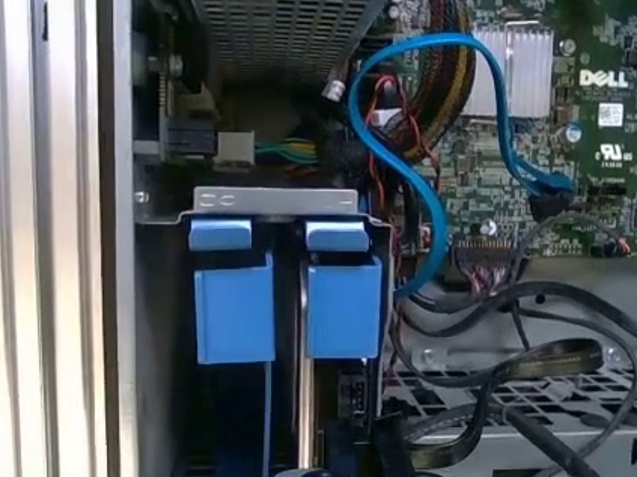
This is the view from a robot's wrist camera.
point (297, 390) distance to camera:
6.9 inches
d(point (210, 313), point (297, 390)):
1.4 inches
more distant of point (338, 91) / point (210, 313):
point (338, 91)
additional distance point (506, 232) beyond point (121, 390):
6.3 inches
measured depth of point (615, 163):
12.3 inches
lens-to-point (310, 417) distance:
6.7 inches
